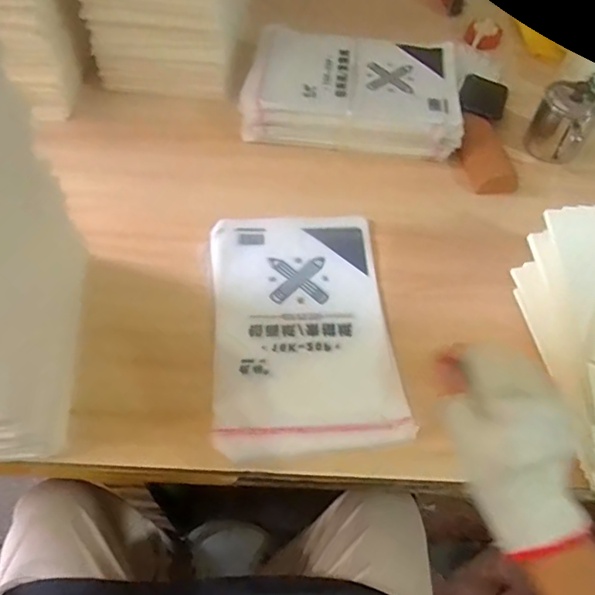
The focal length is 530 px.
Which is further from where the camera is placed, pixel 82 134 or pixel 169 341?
pixel 82 134

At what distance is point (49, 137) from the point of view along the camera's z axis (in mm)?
759

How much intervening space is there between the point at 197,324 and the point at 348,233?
0.240 meters

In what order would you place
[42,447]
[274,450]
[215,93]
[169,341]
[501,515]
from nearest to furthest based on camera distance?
1. [501,515]
2. [42,447]
3. [274,450]
4. [169,341]
5. [215,93]

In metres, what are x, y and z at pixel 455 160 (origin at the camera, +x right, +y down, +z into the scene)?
(0.240, -0.208, 0.802)

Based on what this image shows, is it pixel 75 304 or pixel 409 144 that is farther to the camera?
pixel 409 144

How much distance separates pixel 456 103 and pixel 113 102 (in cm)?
53.7

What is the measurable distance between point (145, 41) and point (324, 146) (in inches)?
11.78

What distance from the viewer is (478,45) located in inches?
36.59

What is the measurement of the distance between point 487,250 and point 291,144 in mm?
329

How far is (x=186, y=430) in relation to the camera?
1.883ft

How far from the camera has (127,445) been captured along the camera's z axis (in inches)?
22.17

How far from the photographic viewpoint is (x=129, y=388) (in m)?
0.590

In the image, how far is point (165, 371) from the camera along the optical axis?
60.4cm

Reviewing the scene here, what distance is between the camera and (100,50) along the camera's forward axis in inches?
30.52

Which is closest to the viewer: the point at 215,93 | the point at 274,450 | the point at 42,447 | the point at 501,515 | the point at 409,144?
the point at 501,515

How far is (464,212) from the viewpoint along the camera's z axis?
0.758 meters

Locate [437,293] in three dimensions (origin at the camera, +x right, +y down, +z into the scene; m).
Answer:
(0.179, -0.005, 0.675)

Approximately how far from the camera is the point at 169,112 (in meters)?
0.844

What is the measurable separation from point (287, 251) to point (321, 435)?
253 mm

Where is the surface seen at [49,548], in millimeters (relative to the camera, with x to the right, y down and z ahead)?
(-266, 270, 569)

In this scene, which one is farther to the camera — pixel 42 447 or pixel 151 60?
pixel 151 60

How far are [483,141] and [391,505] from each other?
52.7 cm
